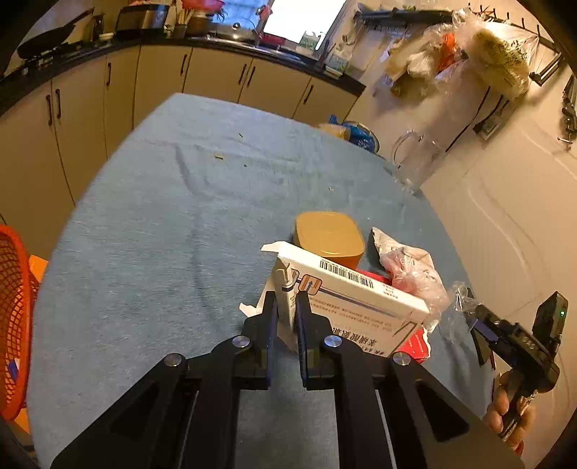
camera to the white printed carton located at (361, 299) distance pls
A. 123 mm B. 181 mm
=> A
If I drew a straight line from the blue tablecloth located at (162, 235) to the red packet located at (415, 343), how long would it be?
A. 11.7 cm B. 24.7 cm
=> B
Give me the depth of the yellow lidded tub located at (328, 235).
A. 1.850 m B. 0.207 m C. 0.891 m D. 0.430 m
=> B
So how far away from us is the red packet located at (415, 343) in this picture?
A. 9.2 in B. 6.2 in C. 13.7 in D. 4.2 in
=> B
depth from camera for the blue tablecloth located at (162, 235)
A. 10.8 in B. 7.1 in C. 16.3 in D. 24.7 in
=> B
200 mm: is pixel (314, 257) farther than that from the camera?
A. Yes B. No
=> B
